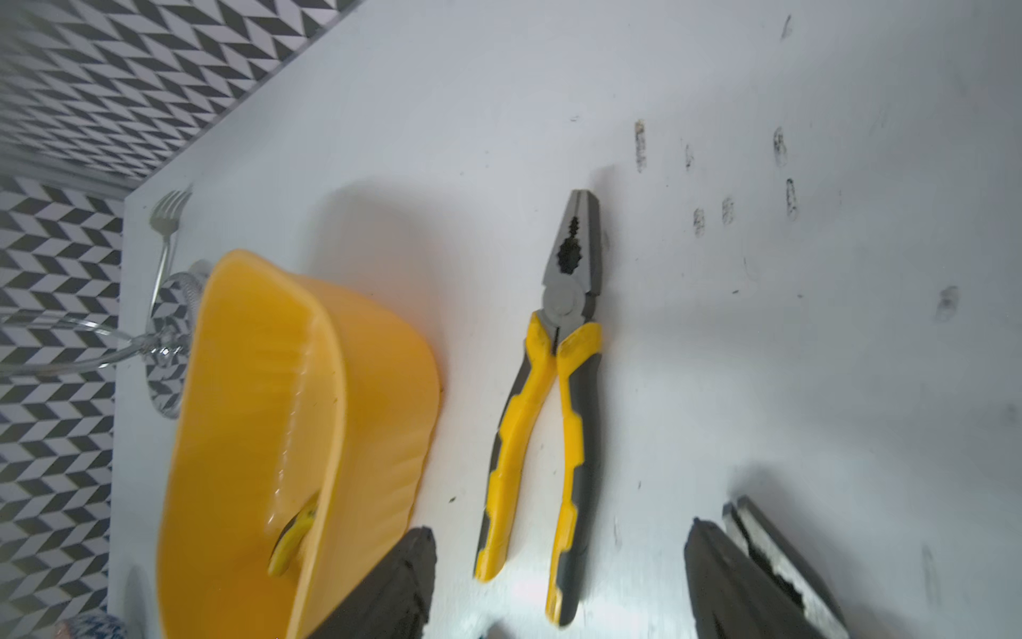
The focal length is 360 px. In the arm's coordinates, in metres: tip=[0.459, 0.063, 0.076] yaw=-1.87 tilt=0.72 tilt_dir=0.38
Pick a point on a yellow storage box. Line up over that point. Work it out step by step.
Yellow storage box: at (310, 407)
Spot straight below the gripper: (621, 464)
Error right in the image ≈ -0.237 m
Error up in the image ≈ 0.009 m
Image right, in the arm's axes = (cos(yaw), sin(yaw)) = (cos(-1.87), sin(-1.87)) = (-0.295, -0.956)
Image up, in the arm's axes = (-sin(yaw), cos(yaw)) = (0.956, -0.295)
Move = error right · image right + error up · image up = -0.237 · (-0.295, -0.956) + 0.009 · (0.956, -0.295) = (0.079, 0.224) m
New position = tip + move = (0.459, 0.063) + (0.079, 0.224) = (0.538, 0.287) m
Distance to move = √(0.079² + 0.224²) = 0.238 m
Lined up to begin with (within 0.02 m)? 0.238 ≥ 0.02, so no
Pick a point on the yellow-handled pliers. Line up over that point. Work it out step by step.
Yellow-handled pliers: at (566, 336)
Spot straight below the gripper: (621, 464)
Error right in the image ≈ -0.018 m
Error up in the image ≈ 0.053 m
Image right, in the arm's axes = (cos(yaw), sin(yaw)) = (cos(-1.87), sin(-1.87)) = (-0.295, -0.956)
Image up, in the arm's axes = (-sin(yaw), cos(yaw)) = (0.956, -0.295)
Move = error right · image right + error up · image up = -0.018 · (-0.295, -0.956) + 0.053 · (0.956, -0.295) = (0.056, 0.002) m
New position = tip + move = (0.459, 0.063) + (0.056, 0.002) = (0.515, 0.065) m
Distance to move = √(0.056² + 0.002²) = 0.056 m
Lined up to begin with (within 0.02 m)? 0.056 ≥ 0.02, so no
